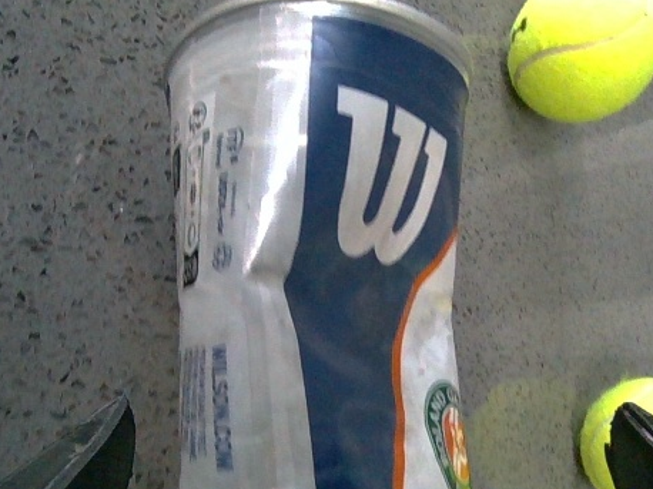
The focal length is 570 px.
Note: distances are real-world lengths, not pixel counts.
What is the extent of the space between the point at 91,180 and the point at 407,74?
8.1 cm

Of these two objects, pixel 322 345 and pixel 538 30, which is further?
pixel 538 30

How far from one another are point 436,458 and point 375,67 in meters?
0.071

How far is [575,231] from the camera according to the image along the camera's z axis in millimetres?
308

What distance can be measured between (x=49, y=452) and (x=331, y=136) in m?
0.067

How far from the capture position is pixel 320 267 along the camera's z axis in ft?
0.314

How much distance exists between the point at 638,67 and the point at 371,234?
0.193 m

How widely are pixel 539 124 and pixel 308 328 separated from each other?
0.818 feet

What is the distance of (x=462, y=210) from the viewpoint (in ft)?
0.797

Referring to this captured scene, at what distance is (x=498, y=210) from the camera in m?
0.262

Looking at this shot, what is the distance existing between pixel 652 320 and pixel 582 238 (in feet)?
0.311

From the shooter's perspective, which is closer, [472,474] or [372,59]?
[372,59]

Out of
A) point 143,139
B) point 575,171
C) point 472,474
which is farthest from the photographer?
point 575,171

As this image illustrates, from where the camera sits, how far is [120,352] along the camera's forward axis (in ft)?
0.441

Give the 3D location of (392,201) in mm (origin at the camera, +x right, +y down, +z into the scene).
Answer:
(12, -8, 103)

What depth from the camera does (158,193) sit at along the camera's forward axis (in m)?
0.150

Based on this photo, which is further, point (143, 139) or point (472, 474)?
point (472, 474)

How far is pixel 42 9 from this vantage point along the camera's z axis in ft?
0.462

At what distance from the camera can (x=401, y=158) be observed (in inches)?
4.13

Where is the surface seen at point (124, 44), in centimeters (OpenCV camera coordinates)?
(-5.3, -5.3, 15.3)

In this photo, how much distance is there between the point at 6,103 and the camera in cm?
13.0

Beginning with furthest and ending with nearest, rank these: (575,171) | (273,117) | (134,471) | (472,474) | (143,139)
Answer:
(575,171) → (472,474) → (143,139) → (134,471) → (273,117)

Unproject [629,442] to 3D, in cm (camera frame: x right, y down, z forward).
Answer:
(5.1, 3.3, 9.3)
